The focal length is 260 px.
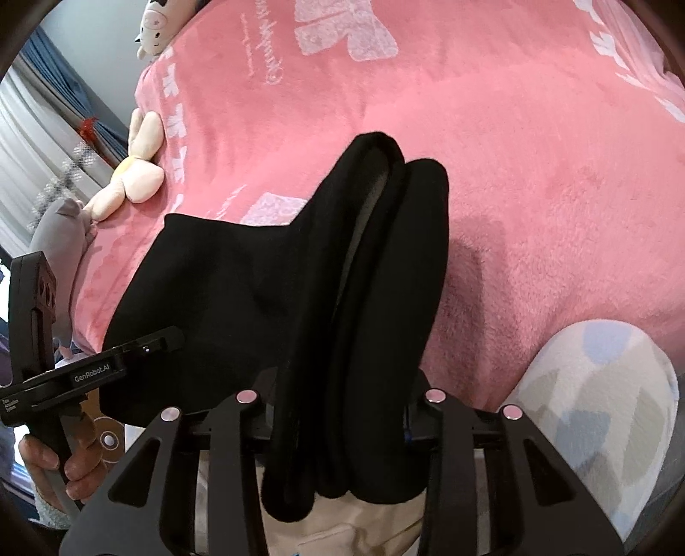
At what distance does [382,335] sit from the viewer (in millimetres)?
80

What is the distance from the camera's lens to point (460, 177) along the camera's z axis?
19.6cm

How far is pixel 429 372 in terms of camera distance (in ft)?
0.495

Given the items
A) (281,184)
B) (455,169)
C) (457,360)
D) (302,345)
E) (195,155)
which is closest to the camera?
(302,345)

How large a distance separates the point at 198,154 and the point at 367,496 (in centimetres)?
78.9

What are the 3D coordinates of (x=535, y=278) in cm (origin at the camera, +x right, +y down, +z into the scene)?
(11.7, -0.1, 12.7)

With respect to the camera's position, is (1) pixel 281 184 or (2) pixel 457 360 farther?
(1) pixel 281 184

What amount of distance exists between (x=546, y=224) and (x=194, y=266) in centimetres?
25.3

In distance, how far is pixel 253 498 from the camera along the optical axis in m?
0.044

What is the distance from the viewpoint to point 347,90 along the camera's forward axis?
42.7cm

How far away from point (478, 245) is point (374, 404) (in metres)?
0.133

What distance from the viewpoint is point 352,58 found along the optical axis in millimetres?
397

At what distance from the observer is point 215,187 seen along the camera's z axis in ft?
1.792

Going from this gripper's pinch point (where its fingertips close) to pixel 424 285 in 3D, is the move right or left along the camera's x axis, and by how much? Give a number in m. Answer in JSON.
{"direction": "right", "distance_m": 0.027}

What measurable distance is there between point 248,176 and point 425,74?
39.6 centimetres

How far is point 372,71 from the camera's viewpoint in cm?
39.6

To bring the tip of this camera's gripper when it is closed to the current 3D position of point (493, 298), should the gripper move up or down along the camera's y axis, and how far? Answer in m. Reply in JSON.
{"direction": "up", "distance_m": 0.025}

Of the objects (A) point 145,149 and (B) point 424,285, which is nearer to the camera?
(B) point 424,285

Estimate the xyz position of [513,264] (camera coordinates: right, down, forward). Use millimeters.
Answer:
(108, -9, 139)

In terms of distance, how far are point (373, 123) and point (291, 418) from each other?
429mm

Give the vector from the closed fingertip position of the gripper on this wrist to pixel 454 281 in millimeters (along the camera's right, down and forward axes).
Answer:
(73, -36, 31)

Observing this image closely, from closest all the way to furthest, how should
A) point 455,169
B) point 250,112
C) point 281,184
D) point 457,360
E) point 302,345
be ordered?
point 302,345 → point 457,360 → point 455,169 → point 281,184 → point 250,112

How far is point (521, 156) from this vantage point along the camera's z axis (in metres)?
0.168

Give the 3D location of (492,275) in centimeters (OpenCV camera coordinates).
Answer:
(9.5, -0.3, 14.6)

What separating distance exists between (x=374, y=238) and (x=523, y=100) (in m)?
0.299

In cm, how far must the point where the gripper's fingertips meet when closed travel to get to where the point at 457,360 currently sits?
7.3

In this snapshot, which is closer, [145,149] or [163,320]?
[163,320]
